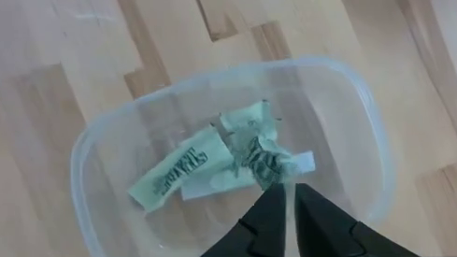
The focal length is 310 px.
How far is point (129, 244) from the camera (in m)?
0.176
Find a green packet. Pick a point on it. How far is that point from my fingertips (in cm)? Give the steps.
Where the fingertips would meet: pixel (296, 199), depth ≈ 10.9 cm
Green packet: pixel (201, 154), depth ≈ 17.6 cm
Forward = object depth - fingertip depth = 17.6 - 10.9 = 6.7 cm
Right of the fingertips ≈ -4.8 cm
Down from the fingertips ≈ -1.5 cm
Straight-line distance = sqrt(forward^2 + right^2 + down^2) = sqrt(6.7^2 + (-4.8)^2 + (-1.5)^2) = 8.4 cm
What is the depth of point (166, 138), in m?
0.181
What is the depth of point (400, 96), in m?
0.196
